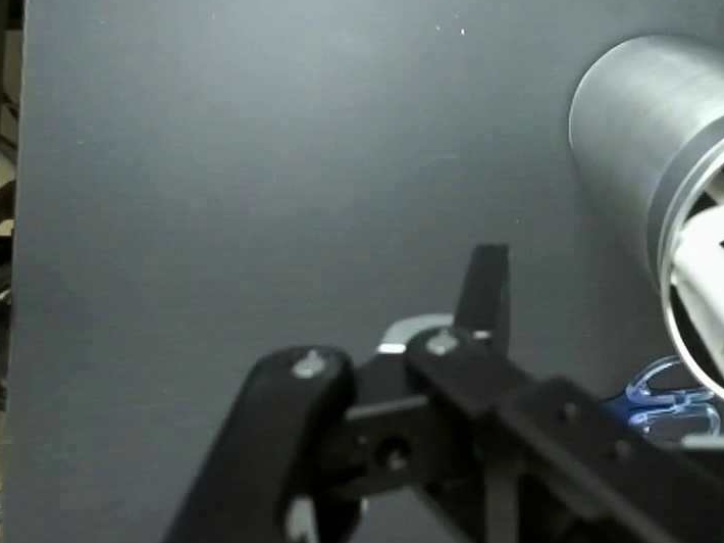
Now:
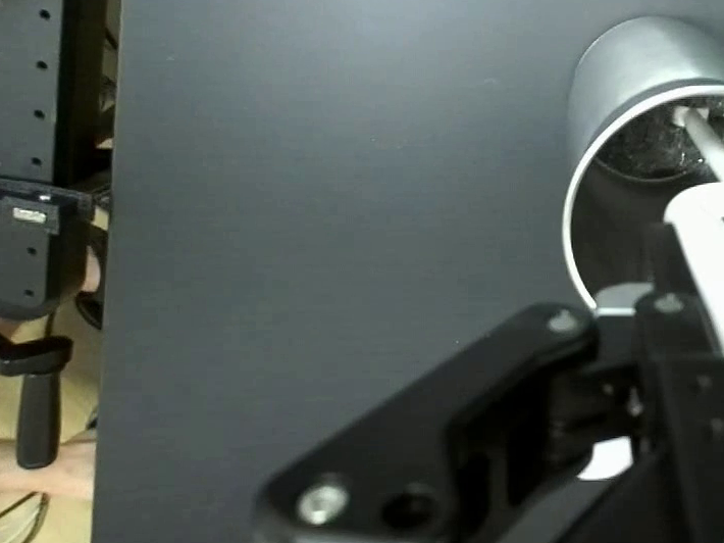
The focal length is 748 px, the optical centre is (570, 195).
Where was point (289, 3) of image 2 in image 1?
[218, 77]
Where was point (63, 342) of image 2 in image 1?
out of view
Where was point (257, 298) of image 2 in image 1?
[188, 401]
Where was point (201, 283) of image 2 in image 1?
[121, 388]
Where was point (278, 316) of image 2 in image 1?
[213, 419]
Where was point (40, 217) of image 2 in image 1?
out of view
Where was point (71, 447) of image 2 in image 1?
out of view
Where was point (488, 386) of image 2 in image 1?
on the gripper
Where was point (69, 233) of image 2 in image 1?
out of view
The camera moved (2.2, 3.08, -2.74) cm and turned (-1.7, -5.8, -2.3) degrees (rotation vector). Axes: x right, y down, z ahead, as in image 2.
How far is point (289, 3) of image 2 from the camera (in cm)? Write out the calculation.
In image 1: (218, 77)
Lens distortion: small
Without the rotation = (218, 77) rotated by (1.7, 5.8, 2.3) degrees = (310, 47)
Shift in y = 47 - 3 = 44 px
Pixels from centre = 47 - 195 = -148 px
Depth = (focal length * move down - pixels from centre * move ahead) / shift = (748 * 3.08 - (-148) * (-2.74)) / 44 = (2303.84 - 405.52) / 44 = 1898.32 / 44 = 43.1 cm
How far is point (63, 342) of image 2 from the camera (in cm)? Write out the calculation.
In image 1: out of view, so can't triangulate
Estimated depth ~ 51.0 cm
